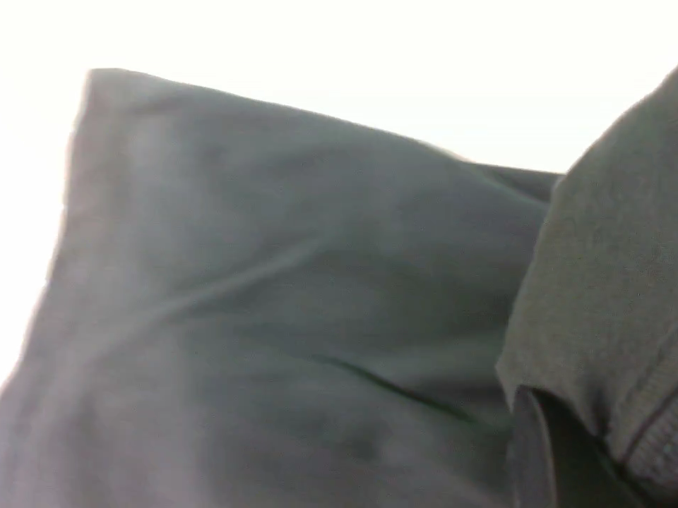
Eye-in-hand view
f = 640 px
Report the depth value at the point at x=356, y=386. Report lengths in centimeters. 26.9cm.
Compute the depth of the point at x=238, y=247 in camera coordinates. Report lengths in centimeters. 29.3cm.
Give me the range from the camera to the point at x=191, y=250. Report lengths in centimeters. 29.5cm.
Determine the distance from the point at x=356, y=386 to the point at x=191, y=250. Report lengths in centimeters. 9.8cm.
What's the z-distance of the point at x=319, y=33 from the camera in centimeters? 30.7cm.
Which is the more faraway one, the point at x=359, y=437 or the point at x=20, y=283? The point at x=20, y=283.
